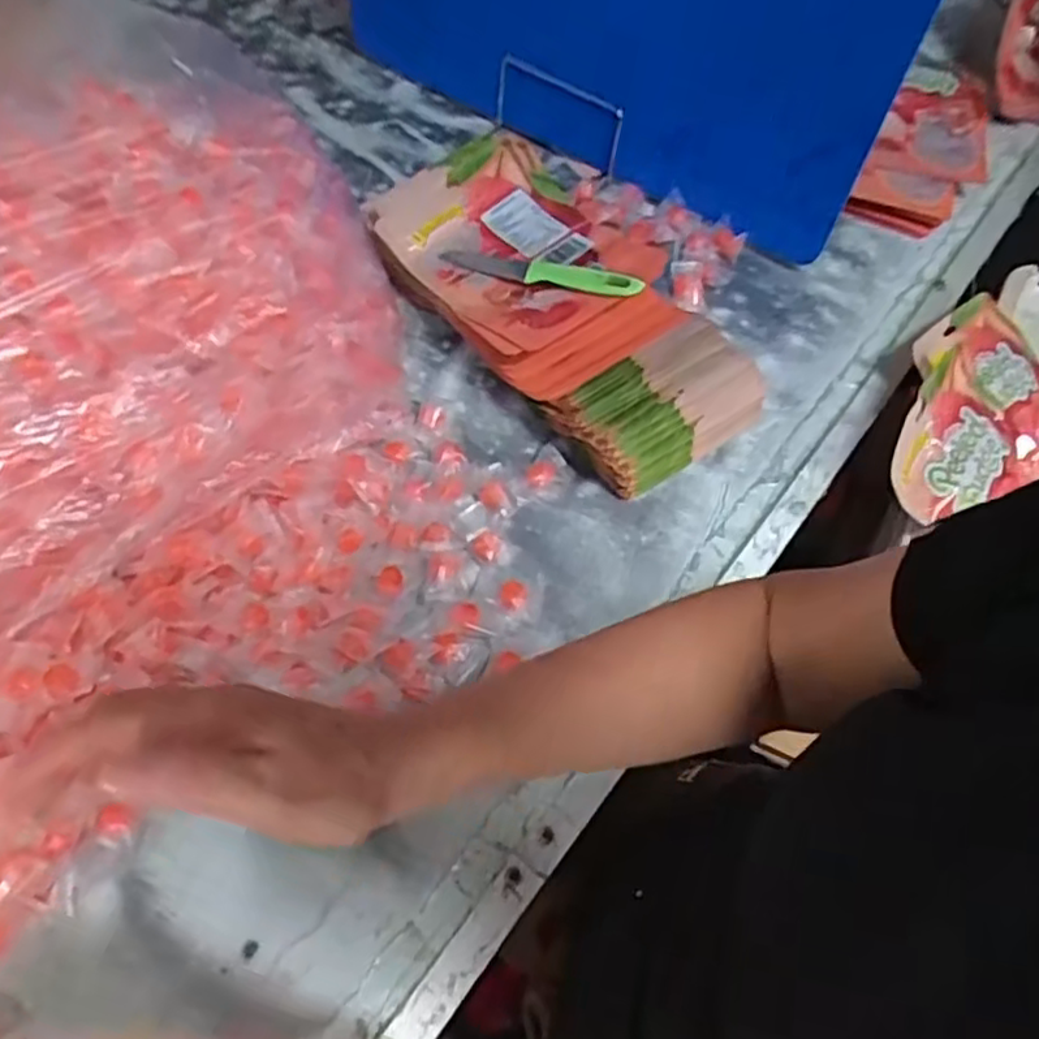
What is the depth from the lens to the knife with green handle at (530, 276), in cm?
68.4
